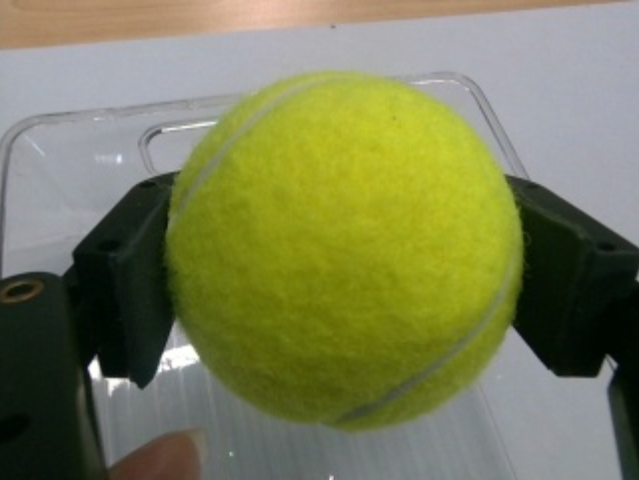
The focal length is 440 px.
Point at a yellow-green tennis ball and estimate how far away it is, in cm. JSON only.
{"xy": [344, 237], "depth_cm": 7.0}
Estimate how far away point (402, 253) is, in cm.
7.0
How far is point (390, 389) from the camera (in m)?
0.076
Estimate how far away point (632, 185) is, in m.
0.250
